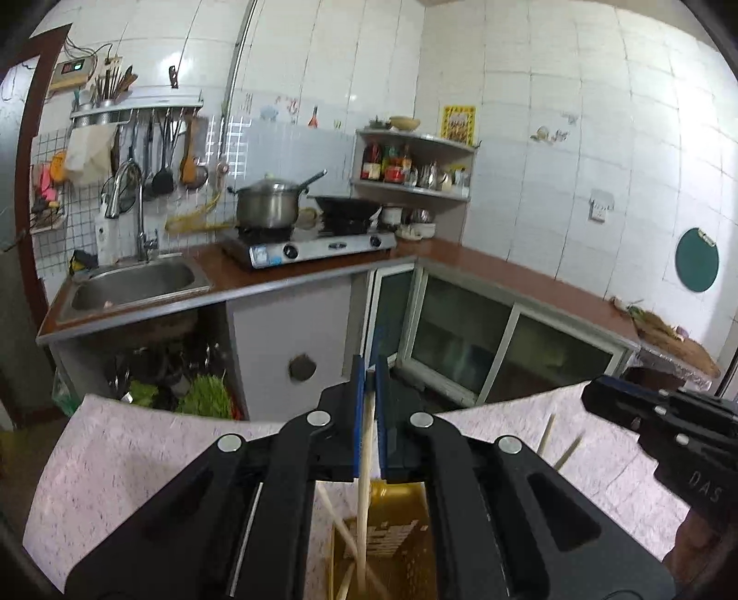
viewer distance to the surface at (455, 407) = 1.4 m
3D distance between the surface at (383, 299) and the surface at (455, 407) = 0.7 m
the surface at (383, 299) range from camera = 1.3 m
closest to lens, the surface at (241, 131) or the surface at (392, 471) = the surface at (392, 471)
